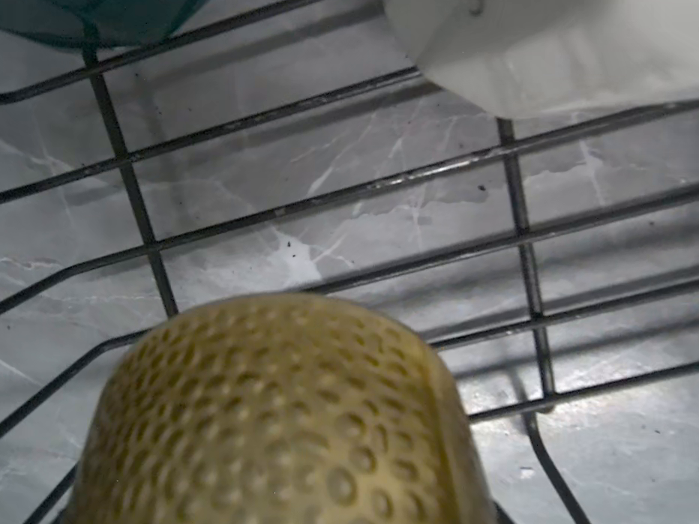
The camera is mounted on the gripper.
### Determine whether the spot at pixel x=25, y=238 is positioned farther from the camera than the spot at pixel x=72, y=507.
yes

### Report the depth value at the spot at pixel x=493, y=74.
10.0 centimeters

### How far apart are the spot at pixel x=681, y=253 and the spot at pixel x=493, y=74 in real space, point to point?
12.0 centimeters

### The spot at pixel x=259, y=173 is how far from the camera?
16.4 centimeters

